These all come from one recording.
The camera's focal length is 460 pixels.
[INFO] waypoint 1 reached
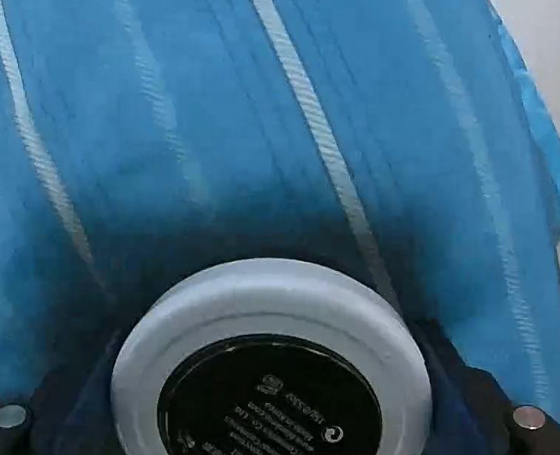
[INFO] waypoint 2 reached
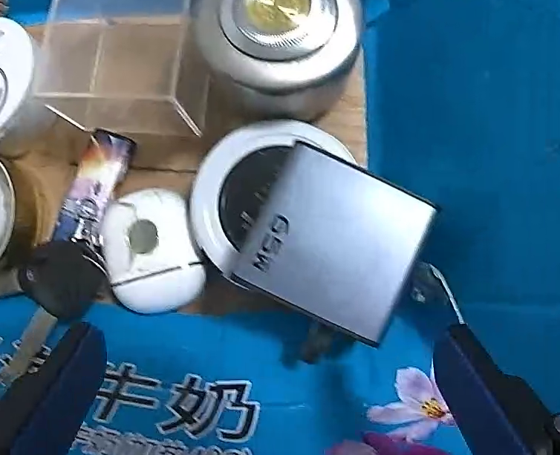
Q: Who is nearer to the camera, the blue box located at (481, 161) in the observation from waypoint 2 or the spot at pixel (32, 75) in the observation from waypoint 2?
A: blue box located at (481, 161) in the observation from waypoint 2
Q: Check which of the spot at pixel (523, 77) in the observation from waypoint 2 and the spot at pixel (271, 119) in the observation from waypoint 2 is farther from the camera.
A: spot at pixel (271, 119) in the observation from waypoint 2
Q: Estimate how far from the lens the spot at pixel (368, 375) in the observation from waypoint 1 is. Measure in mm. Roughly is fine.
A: 89
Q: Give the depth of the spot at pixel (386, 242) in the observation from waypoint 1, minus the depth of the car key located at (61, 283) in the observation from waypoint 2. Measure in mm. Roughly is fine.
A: -67
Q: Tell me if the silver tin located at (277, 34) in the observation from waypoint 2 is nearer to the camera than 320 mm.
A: Yes.
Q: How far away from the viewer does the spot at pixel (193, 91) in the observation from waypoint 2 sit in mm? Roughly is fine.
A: 185
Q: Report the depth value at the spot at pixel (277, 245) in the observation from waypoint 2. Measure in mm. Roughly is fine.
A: 151
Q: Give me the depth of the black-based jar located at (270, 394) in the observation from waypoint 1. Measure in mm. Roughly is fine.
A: 90
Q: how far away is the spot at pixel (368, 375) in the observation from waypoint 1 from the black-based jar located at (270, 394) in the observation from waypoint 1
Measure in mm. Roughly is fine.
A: 20
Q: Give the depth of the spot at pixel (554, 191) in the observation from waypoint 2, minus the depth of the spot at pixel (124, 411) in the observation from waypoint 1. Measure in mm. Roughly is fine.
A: 33
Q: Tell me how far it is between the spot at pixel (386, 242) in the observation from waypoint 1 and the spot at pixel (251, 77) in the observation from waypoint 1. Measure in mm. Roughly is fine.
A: 53
